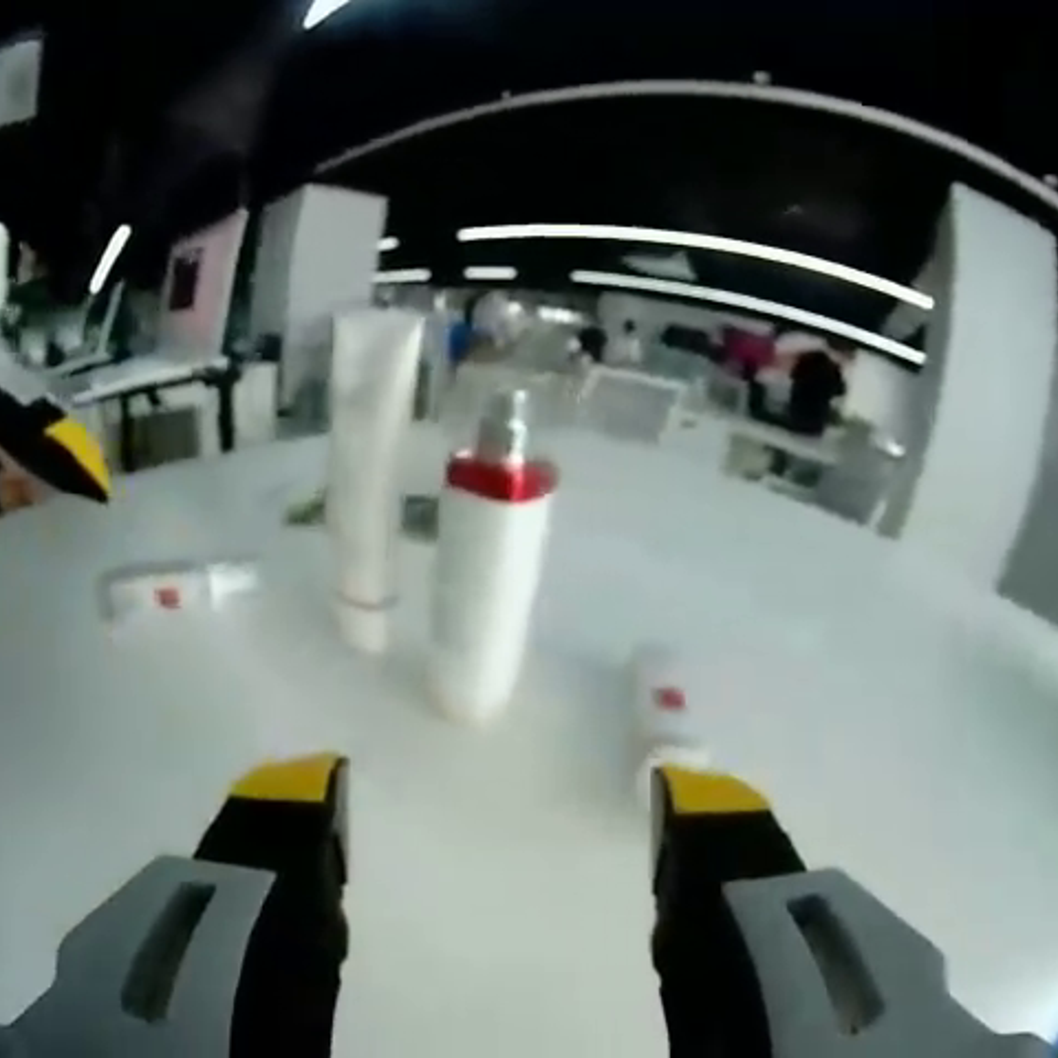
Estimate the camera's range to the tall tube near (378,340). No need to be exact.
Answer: It's about 20 centimetres away.
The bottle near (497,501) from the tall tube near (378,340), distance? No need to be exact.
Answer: approx 10 centimetres
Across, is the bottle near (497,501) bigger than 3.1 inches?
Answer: no
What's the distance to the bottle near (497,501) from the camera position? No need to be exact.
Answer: About 17 centimetres from the camera.
